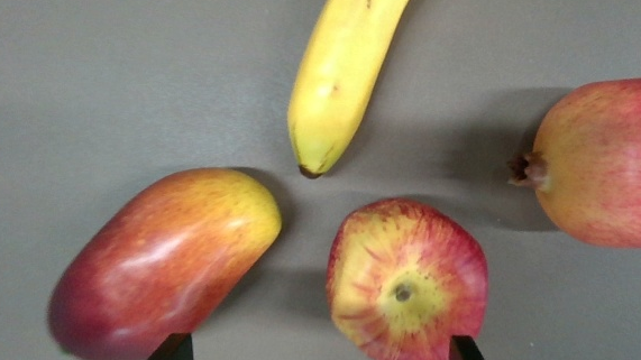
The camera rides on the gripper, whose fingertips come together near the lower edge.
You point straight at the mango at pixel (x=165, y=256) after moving 7 centimeters to the left and 3 centimeters up.
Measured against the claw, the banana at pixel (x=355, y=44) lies right.
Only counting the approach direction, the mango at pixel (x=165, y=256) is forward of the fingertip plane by 2 centimeters.
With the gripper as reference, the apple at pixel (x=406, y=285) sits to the right.
